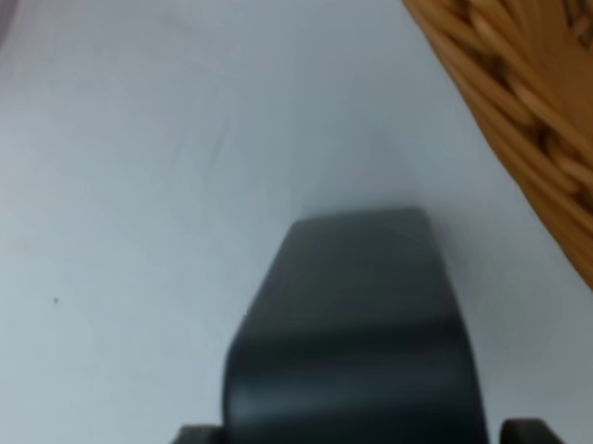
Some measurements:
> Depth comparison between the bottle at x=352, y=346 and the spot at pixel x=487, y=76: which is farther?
the spot at pixel x=487, y=76
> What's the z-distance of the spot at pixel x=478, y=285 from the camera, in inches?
8.7 in
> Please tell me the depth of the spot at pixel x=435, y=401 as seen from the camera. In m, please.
0.100 m
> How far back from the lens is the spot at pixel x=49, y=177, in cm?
20.5 cm
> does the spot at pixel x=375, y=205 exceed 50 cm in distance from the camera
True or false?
false
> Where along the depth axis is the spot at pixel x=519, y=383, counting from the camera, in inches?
9.0 in
